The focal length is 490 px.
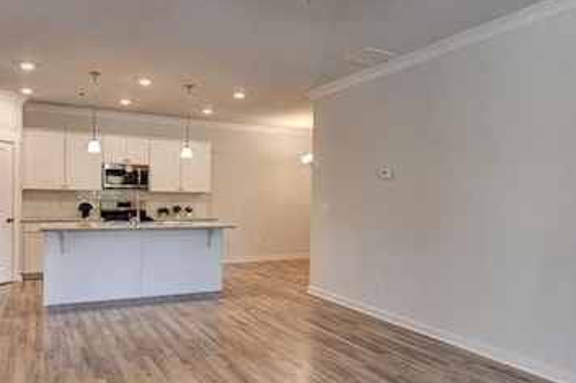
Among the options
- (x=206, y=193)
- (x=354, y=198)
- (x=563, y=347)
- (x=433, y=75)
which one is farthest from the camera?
(x=206, y=193)

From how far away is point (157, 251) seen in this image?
592 cm

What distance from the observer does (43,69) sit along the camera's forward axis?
530cm

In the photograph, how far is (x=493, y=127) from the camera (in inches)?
153

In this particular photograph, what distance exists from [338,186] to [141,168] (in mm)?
3705

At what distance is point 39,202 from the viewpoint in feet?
24.7

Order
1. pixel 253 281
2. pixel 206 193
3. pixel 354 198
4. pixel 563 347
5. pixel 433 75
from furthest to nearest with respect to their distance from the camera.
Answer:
pixel 206 193
pixel 253 281
pixel 354 198
pixel 433 75
pixel 563 347

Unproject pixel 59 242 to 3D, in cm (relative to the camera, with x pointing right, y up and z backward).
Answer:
(-249, -55, -536)

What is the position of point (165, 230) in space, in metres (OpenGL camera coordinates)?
(-1.47, -0.47, -5.91)

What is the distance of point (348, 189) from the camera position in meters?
5.63

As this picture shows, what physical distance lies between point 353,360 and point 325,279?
2.28 m

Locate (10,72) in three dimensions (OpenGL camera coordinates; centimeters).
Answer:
(-309, 133, -544)

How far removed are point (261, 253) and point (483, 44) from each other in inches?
246

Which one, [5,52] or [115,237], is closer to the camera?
[5,52]

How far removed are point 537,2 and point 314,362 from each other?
3028 mm

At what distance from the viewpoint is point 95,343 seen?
161 inches

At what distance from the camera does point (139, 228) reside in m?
5.68

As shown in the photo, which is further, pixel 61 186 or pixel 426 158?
pixel 61 186

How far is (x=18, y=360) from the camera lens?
11.8 ft

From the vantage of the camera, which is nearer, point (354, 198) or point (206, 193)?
point (354, 198)

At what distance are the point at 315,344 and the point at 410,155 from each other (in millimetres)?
1970

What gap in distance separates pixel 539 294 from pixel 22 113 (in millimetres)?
6897

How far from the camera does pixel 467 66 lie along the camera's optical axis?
4114 millimetres
